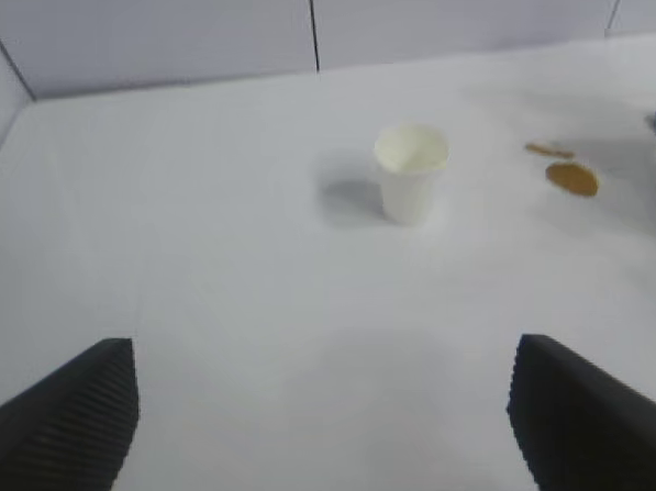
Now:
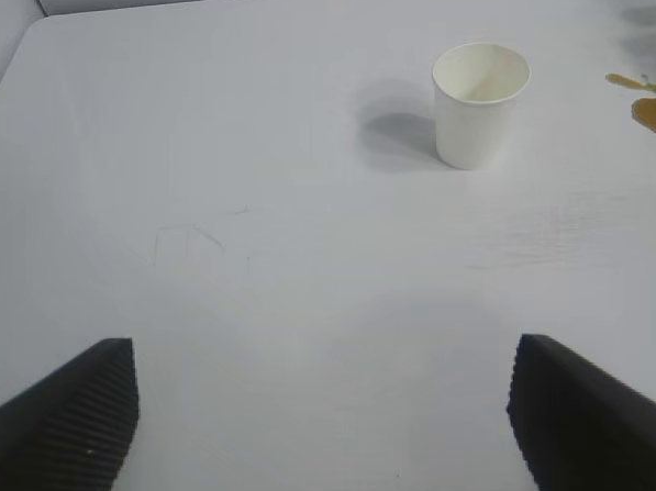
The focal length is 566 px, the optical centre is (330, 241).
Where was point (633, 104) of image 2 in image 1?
[547, 169]
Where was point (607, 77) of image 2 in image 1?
[523, 147]
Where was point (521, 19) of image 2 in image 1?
[452, 98]
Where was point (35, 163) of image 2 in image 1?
[28, 232]
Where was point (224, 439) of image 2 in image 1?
[203, 466]
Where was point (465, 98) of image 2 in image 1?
[400, 170]
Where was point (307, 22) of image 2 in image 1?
[269, 103]
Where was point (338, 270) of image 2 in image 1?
[300, 316]
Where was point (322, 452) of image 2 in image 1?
[289, 471]
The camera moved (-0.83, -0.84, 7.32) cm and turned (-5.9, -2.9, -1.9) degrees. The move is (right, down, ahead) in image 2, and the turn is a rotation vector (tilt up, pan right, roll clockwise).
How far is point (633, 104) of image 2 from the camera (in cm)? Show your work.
Same point in image 1: (547, 169)
Lens distortion: small
With the camera's turn undone = (547, 169) rotated by (5.9, 2.9, 1.9) degrees = (588, 115)
Parallax in x = 588 - 633 = -45 px
Pixels from centre = 588 - 330 = 258 px
Depth = (focal length * move right - pixels from centre * move ahead) / parallax = (566 * (-0.83) - 258 * 7.32) / (-45) = (-469.78 - 1888.56) / (-45) = -2358.34 / (-45) = 52.4 cm
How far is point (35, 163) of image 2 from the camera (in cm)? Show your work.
Same point in image 1: (28, 232)
Lens distortion: small
With the camera's turn undone = (28, 232) rotated by (5.9, 2.9, 1.9) degrees = (63, 165)
Parallax in x = 63 - 35 = 28 px
Pixels from centre = 63 - 330 = -267 px
Depth = (focal length * move right - pixels from centre * move ahead) / parallax = (566 * (-0.83) - (-267) * 7.32) / 28 = (-469.78 - (-1954.44)) / 28 = 1484.66 / 28 = 53.0 cm
